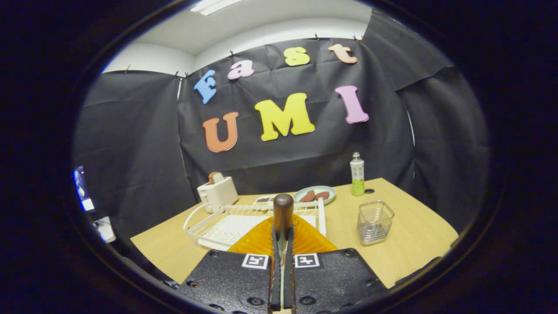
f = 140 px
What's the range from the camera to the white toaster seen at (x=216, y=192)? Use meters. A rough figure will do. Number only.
0.60
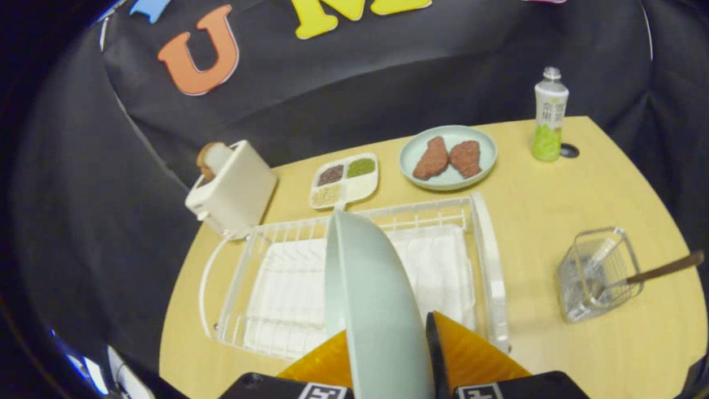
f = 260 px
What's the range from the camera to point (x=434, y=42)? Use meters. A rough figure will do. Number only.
0.53
